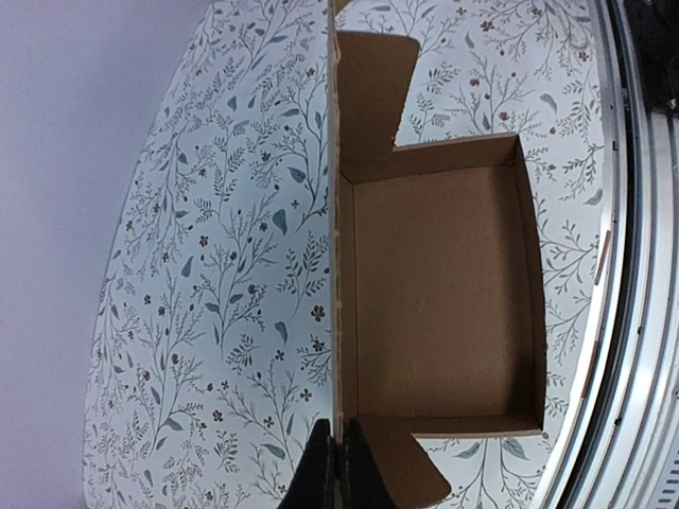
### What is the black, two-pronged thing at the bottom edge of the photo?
The gripper's fingers

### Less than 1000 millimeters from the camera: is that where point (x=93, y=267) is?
Yes

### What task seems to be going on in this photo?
An open cardboard box is being handled, perhaps to fold or close it.

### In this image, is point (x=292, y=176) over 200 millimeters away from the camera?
Yes

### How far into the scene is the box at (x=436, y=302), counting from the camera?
Approximately 338 millimeters.

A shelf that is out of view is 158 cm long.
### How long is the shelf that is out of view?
The shelf is 158 cm long.

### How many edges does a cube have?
A cube has 12 edges.

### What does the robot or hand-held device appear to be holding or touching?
A cardboard box's edge

